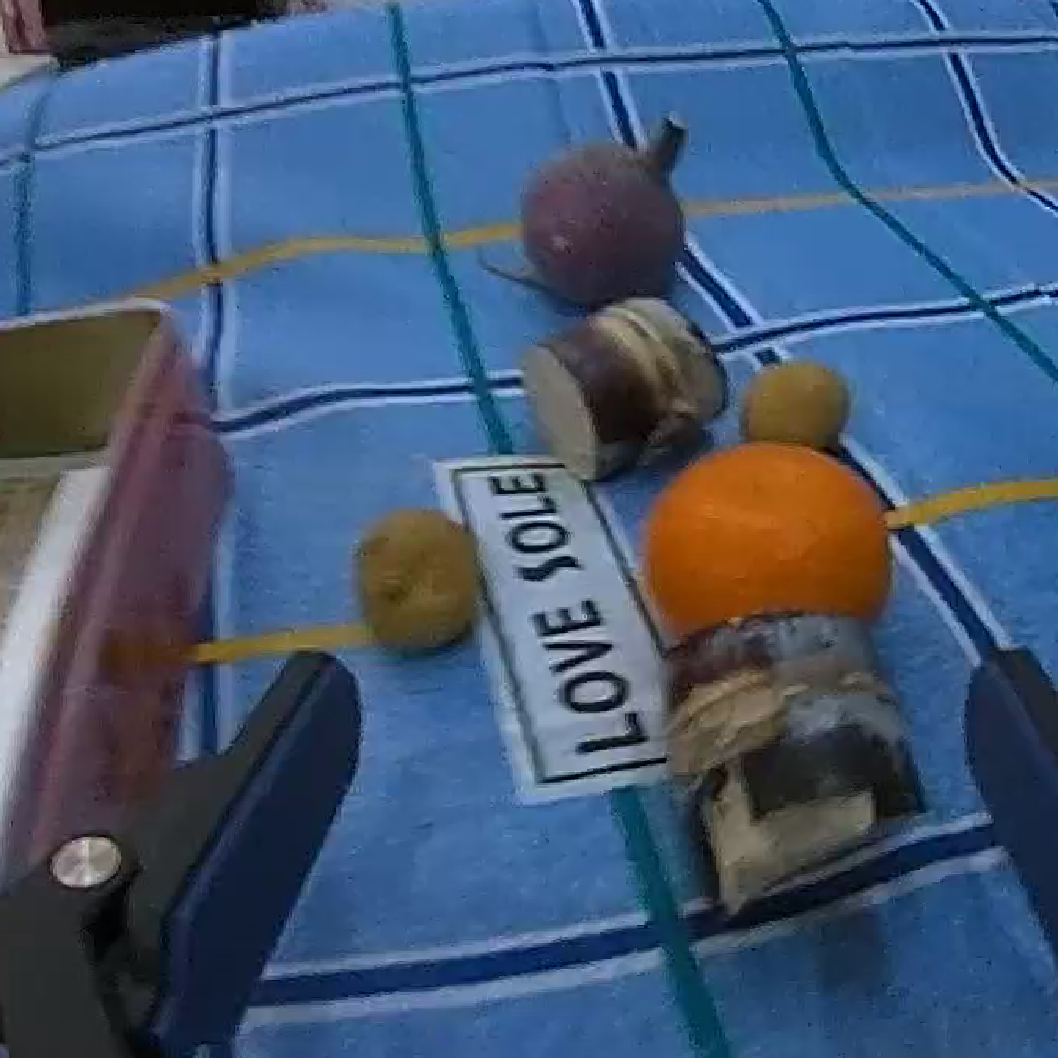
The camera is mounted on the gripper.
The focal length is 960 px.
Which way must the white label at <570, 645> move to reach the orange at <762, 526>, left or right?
right

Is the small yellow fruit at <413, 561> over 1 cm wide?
yes

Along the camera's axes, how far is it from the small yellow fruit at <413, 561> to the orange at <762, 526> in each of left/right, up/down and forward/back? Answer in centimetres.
6.5 cm right, then 0.9 cm up, then 1.2 cm back

